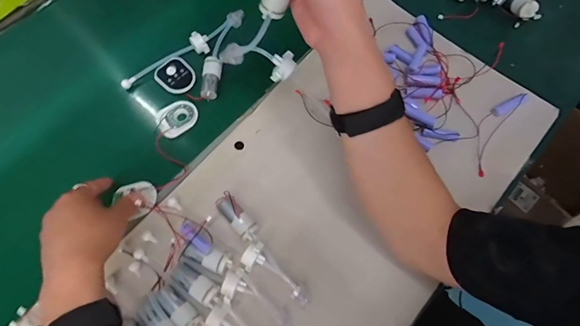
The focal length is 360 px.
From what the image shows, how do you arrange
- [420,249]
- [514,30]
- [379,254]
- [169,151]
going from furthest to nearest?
[514,30], [169,151], [379,254], [420,249]

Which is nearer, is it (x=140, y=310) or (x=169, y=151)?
(x=140, y=310)

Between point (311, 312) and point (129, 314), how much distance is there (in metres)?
0.211

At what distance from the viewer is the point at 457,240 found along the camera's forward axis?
350mm

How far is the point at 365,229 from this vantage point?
1.487 feet

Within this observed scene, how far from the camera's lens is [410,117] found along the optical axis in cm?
50.1

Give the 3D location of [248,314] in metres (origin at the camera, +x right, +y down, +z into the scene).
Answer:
(-0.048, 0.175, 0.413)

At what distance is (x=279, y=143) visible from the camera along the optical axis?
0.503m

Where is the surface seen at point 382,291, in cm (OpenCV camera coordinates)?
(11.0, 15.3, 42.6)

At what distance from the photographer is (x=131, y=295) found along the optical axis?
1.396 ft

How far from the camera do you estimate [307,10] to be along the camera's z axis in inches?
12.84

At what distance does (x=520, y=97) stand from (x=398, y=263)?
0.299 meters

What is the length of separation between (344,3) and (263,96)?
0.238 meters

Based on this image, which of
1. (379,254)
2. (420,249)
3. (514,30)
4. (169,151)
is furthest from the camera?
(514,30)

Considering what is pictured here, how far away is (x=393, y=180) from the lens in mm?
395

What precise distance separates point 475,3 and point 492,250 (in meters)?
0.424

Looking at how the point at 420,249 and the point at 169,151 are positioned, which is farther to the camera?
the point at 169,151

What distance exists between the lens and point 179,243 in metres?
0.440

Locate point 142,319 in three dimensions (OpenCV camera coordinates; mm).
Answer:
(-168, 178, 405)

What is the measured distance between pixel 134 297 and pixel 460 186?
1.729 ft

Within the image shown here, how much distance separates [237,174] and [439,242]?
0.261 meters

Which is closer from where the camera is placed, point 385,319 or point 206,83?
point 385,319

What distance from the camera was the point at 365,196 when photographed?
41.2cm
